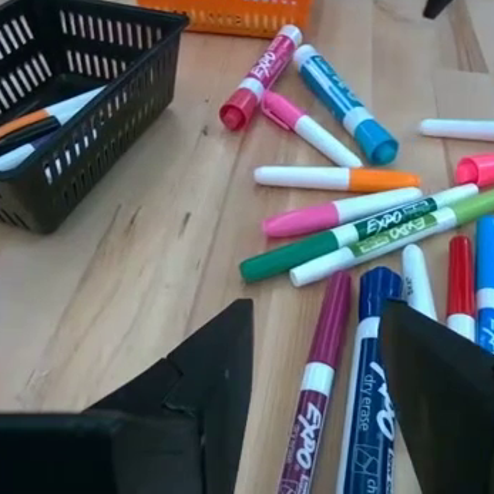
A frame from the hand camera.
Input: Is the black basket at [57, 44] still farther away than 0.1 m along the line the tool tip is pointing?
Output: yes
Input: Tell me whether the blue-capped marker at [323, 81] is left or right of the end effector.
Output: right
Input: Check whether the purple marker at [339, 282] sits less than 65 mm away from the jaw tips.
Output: no
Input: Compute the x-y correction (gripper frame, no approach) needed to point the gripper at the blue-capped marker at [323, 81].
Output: 0.02 m to the right, 0.05 m up
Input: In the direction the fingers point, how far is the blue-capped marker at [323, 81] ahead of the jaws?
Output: 0.22 m
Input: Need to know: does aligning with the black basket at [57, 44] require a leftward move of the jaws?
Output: yes
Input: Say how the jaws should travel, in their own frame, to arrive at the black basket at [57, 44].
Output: 0.16 m to the left, 0.07 m up, 0.23 m forward
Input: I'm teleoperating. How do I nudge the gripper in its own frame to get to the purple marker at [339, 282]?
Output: 0.02 m to the right, 0.03 m down, 0.09 m forward
